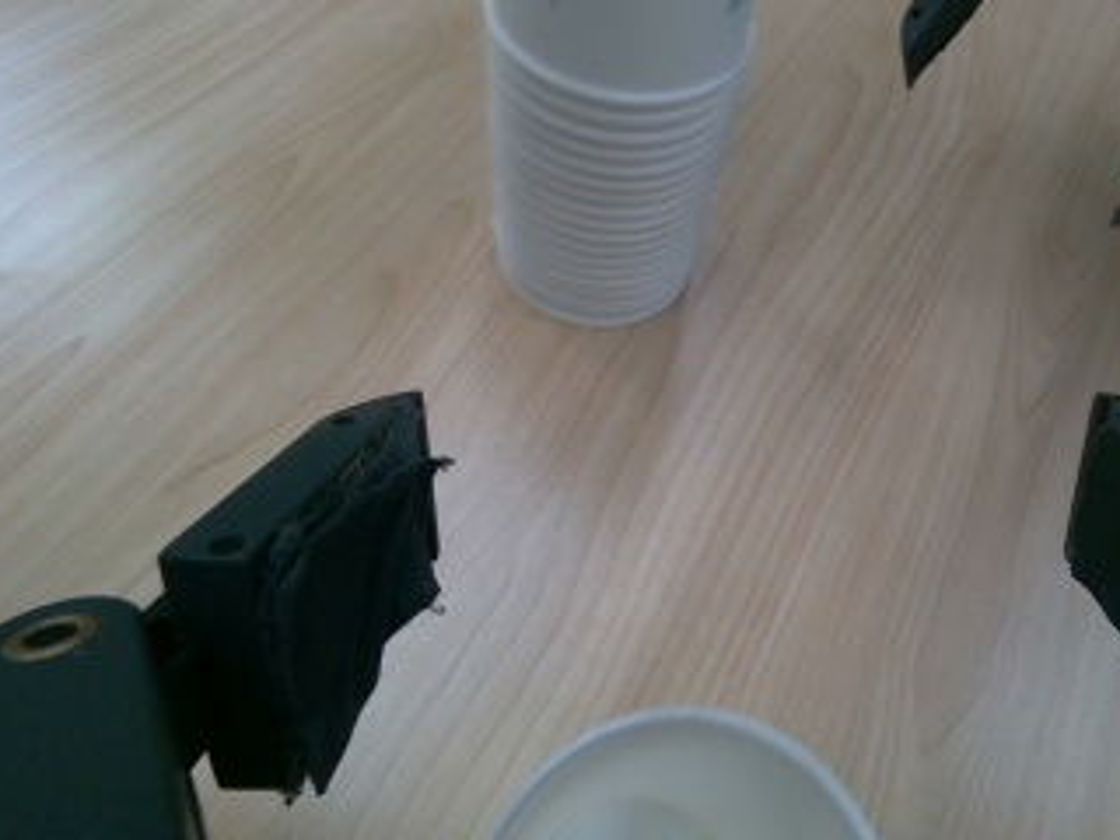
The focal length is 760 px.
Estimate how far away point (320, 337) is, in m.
0.248
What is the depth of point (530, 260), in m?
0.250
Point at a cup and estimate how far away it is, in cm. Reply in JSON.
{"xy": [617, 71], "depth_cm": 18.4}
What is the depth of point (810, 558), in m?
0.238
